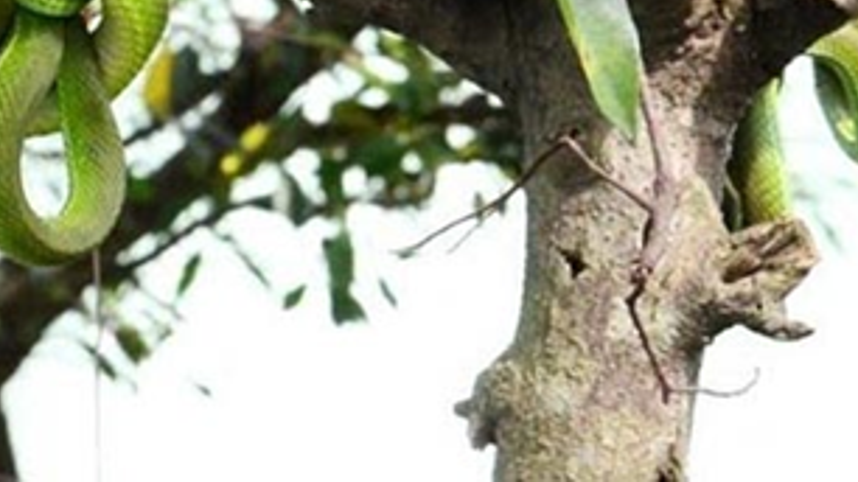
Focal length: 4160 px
Measured from the camera, the knot on branch at (761, 278) is 1.5 m away.
Of the point at (848, 85) and the small leaf at (587, 9), the one with the larger depth is the point at (848, 85).
The point at (755, 37) appears at a camera distance of 1.6 m.
The point at (699, 127) appears at a camera distance of 1.6 m.
The distance between the lens and the point at (688, 130) is 1.6 m.
